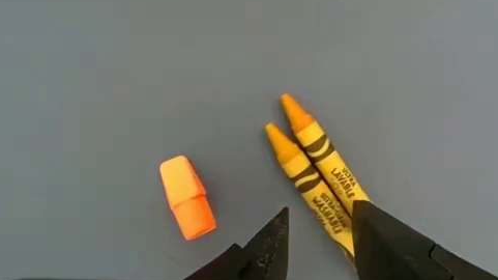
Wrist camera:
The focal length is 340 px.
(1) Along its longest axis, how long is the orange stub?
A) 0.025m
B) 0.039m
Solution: A
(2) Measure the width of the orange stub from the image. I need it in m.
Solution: 0.011m
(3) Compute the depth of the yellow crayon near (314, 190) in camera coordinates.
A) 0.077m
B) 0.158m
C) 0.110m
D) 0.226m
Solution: C
